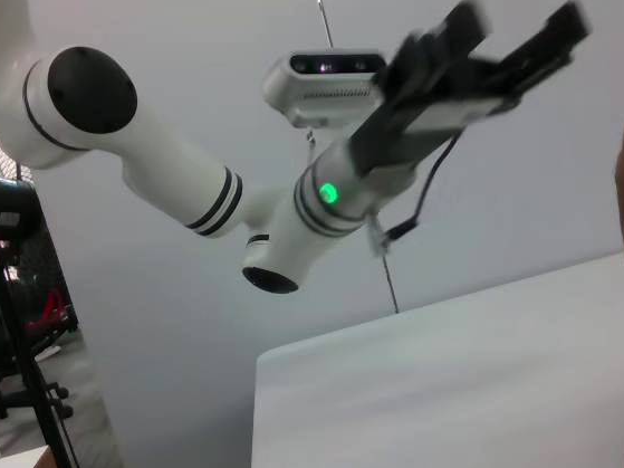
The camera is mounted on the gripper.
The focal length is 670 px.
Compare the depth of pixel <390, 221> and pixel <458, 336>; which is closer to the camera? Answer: Pixel <458, 336>.
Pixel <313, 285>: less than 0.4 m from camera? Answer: No.
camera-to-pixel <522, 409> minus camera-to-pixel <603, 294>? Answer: -0.215 m.
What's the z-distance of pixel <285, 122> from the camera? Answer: 0.847 m.
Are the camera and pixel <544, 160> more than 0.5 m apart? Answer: Yes.
